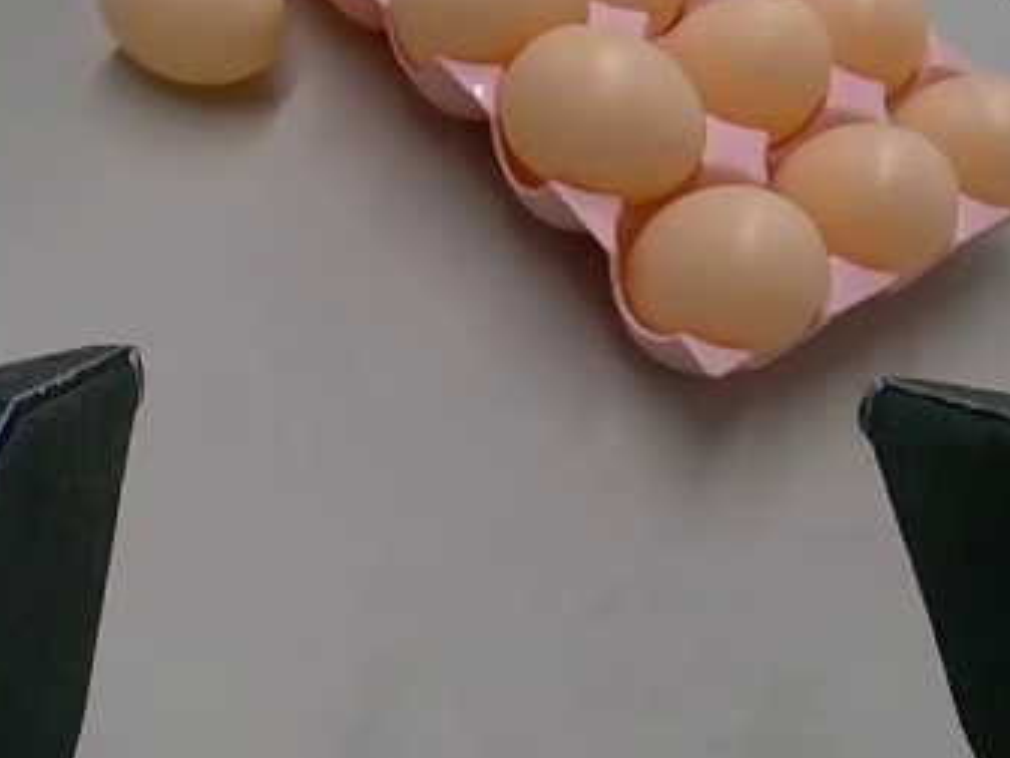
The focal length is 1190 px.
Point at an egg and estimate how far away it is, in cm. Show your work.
Position in the image: (599, 112)
Edges: (504, 84), (705, 136)
Apparent size = √((705 − 504)² + (136 − 84)²) = 208 px
True size ≈ 4.7 cm
Depth = focal length × true size ÷ apparent size = 1190 × 4.7 ÷ 208 = 26.9 cm
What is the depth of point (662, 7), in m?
0.31
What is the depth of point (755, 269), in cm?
24.3
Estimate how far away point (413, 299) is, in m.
0.28
